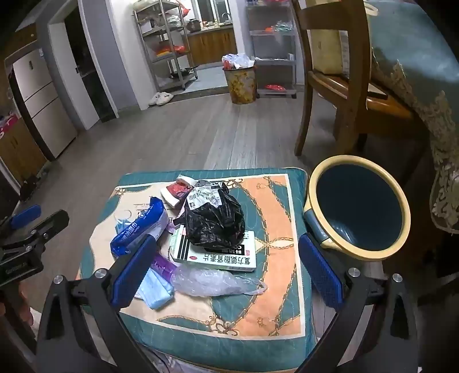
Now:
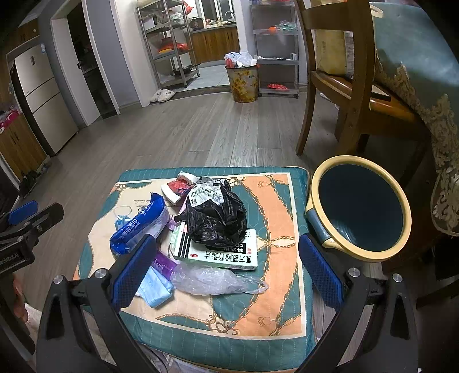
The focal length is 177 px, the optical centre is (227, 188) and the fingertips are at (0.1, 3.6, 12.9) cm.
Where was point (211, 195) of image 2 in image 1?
[209, 198]
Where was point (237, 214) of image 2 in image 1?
[234, 217]
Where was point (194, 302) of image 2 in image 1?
[194, 303]
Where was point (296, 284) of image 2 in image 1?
[295, 284]
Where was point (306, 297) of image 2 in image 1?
[305, 297]
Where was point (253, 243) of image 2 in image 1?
[252, 245]
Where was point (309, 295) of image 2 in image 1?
[307, 295]
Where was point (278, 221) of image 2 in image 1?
[276, 222]
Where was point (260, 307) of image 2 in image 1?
[259, 307]
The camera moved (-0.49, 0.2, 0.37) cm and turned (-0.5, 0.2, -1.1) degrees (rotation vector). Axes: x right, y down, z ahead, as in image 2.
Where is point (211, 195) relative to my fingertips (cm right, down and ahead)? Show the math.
In image 1: (209, 198)
Lens distortion: small
With the camera's turn undone = (209, 198) rotated by (0.5, -0.2, 1.1) degrees = (208, 196)
Parallax in x = 208 - 211 = -3 px, too small to triangulate
Depth ≈ 29.2 cm
Right of the camera = (x - centre x) · depth / focal length = (211 - 227) · 29.2 / 177 = -2.6 cm
Down from the camera = (y - centre y) · depth / focal length = (195 - 188) · 29.2 / 177 = 1.2 cm
From the fingertips = (right, down, depth) - fingertips = (-2.6, 1.2, 29.2) - (0.1, 3.6, 12.9) = (-2.7, -2.4, 16.3) cm
Between the fingers? no
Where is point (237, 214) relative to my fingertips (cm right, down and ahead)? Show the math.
In image 1: (234, 217)
Lens distortion: small
With the camera's turn undone = (234, 217) rotated by (0.5, -0.2, 1.1) degrees = (233, 216)
Parallax in x = 233 - 237 = -4 px, too small to triangulate
Depth ≈ 25.3 cm
Right of the camera = (x - centre x) · depth / focal length = (237 - 227) · 25.3 / 177 = 1.4 cm
Down from the camera = (y - centre y) · depth / focal length = (214 - 188) · 25.3 / 177 = 3.7 cm
From the fingertips = (right, down, depth) - fingertips = (1.4, 3.7, 25.3) - (0.1, 3.6, 12.9) = (1.3, 0.1, 12.4) cm
Between the fingers? no
